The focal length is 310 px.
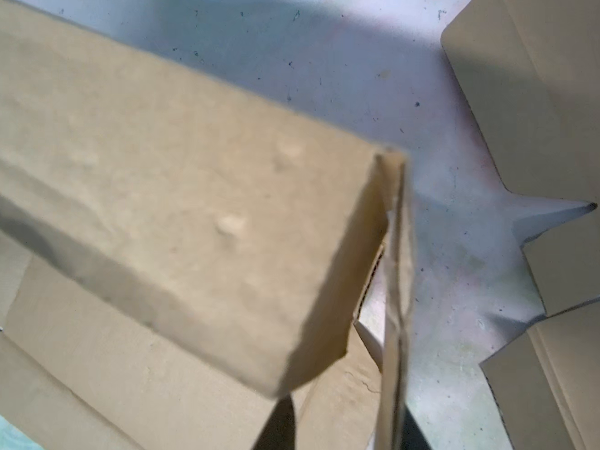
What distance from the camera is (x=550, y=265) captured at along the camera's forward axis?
17.1cm

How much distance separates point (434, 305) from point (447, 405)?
5.9 cm

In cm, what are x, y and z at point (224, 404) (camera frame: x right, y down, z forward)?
(-5.4, 12.4, 23.1)

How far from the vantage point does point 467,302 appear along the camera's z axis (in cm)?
18.6

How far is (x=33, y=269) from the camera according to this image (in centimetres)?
29.8

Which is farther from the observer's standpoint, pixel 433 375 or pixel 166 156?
pixel 433 375

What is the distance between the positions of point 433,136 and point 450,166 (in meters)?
0.023

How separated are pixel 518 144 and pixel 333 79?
134 mm

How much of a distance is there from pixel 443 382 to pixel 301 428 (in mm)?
101

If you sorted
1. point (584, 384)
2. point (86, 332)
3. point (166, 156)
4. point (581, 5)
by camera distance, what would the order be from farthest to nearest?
point (86, 332) → point (581, 5) → point (584, 384) → point (166, 156)

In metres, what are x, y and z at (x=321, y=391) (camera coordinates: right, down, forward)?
(0.016, 0.108, 0.209)

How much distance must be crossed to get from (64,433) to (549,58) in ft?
1.470

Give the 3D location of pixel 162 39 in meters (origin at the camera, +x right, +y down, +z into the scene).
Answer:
(-0.115, -0.149, 0.284)

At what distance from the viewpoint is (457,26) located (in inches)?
7.99

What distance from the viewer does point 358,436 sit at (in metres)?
0.198

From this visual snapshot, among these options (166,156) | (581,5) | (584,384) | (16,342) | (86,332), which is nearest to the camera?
(166,156)

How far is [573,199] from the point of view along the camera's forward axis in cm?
17.0

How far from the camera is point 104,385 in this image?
0.265 meters

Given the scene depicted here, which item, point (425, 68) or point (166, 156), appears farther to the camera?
point (425, 68)

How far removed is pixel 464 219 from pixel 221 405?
21.3cm

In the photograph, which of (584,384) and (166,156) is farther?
(584,384)

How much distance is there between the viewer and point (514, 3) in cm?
19.3

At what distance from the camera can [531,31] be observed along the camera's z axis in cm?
18.8
